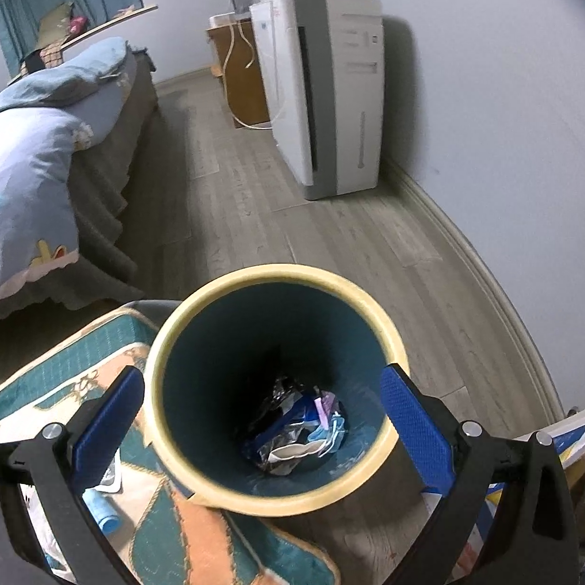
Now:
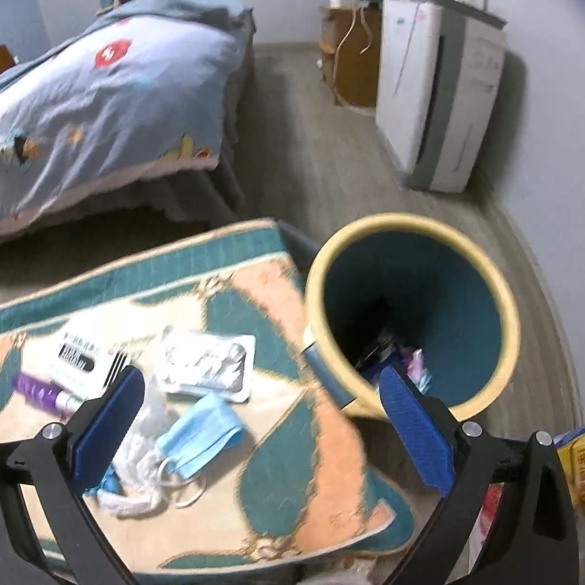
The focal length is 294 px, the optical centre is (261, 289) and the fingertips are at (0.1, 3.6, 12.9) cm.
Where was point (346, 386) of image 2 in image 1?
[182, 481]
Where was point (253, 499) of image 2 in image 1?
[146, 572]
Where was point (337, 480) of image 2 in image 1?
[208, 559]
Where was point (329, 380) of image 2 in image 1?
[170, 475]
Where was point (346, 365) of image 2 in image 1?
[180, 461]
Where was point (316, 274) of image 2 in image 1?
[150, 368]
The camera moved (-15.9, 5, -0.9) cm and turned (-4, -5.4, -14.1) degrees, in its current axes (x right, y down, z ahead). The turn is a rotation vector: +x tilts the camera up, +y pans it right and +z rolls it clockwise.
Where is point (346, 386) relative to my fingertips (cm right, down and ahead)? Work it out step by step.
Match in image 1: (182, 481)
Lens distortion: too large to triangulate
Depth ≈ 23.8 cm
Right of the camera ≈ 7.4 cm
Down from the camera ≈ 8.4 cm
Offset = (right, down, depth) - fingertips = (7.4, 8.4, 23.8) - (0.1, 3.6, 12.9) = (7.3, 4.8, 10.9) cm
Is that point where the fingertips would close? no
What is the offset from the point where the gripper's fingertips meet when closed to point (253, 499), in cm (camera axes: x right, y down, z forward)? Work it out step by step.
Match in image 1: (146, 572)
Lens distortion: too large to triangulate
Depth ≈ 21.6 cm
Right of the camera ≈ -0.7 cm
Down from the camera ≈ 19.1 cm
Offset = (right, down, depth) - fingertips = (-0.7, 19.1, 21.6) - (0.1, 3.6, 12.9) = (-0.8, 15.5, 8.7) cm
Is that point where the fingertips would close? no
